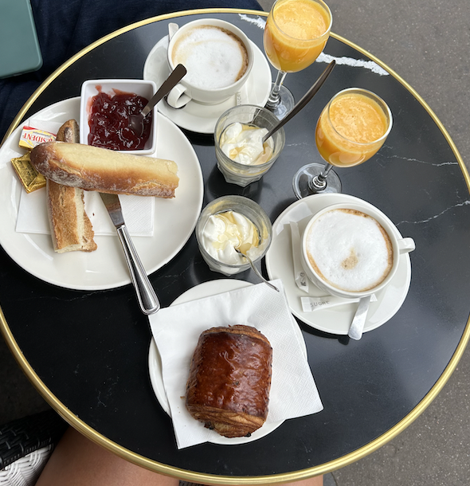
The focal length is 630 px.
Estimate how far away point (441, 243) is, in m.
0.823
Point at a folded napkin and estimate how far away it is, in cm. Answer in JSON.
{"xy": [227, 313], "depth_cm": 73.6}
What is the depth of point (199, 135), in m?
0.839
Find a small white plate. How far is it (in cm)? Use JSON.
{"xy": [158, 363], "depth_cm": 71.3}
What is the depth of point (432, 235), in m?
0.825
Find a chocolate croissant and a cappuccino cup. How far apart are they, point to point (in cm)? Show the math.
Chocolate croissant: pixel (230, 380), depth: about 68.6 cm
Cappuccino cup: pixel (352, 249), depth: about 73.4 cm
Difference across the image: about 20.1 cm
Depth difference = 73.4 - 68.6 = 4.8 cm
Distance = sqrt(difference across the image^2 + depth difference^2) = sqrt(20.1^2 + 4.8^2) = 20.7 cm
